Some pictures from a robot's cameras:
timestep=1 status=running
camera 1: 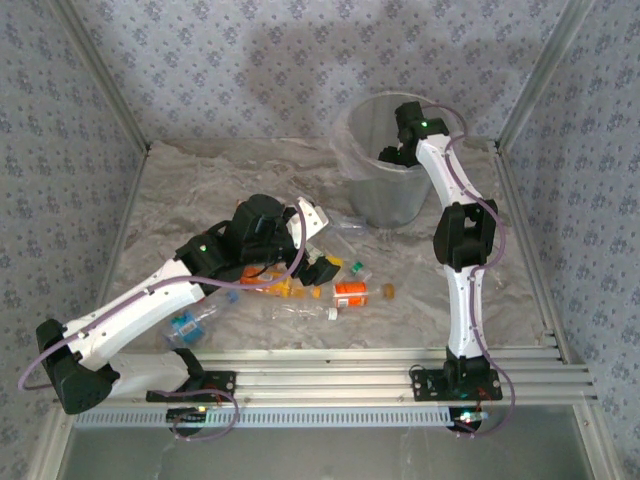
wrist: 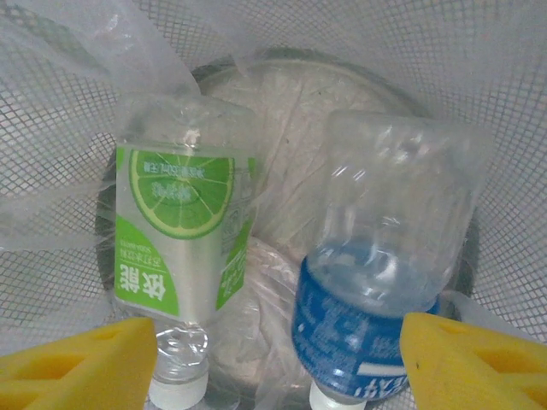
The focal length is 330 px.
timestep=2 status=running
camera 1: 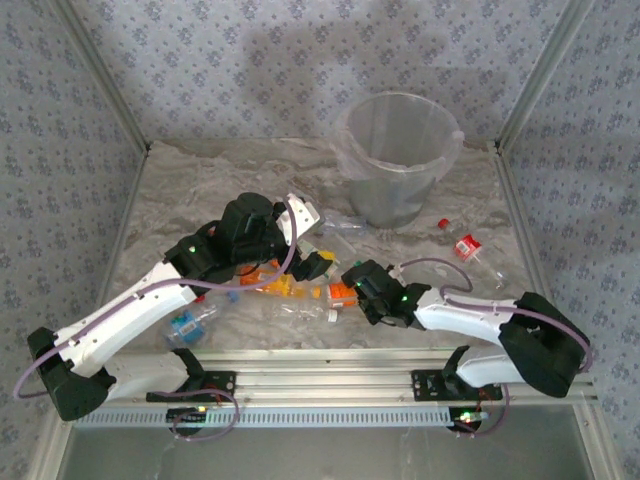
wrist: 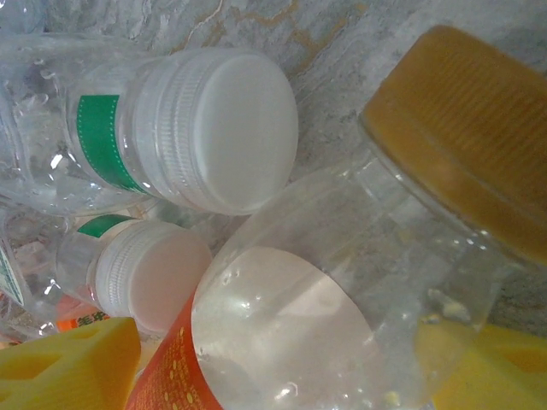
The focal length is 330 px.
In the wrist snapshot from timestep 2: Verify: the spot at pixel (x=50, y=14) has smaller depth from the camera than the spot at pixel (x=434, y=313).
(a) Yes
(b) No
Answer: b
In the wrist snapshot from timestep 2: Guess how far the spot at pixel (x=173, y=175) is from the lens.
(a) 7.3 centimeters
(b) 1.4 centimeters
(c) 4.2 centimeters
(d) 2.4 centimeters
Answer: a
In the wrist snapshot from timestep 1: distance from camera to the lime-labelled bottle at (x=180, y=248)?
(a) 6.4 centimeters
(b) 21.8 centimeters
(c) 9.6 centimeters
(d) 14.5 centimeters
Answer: d
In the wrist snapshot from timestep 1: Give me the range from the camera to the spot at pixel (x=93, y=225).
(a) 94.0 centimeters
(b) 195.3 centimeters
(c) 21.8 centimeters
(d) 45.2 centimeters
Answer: c
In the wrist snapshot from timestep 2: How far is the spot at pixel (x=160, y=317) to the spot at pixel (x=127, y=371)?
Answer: 2.7 centimeters
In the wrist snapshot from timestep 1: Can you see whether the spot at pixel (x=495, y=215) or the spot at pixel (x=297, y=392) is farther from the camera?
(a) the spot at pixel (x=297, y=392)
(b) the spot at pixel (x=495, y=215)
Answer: a
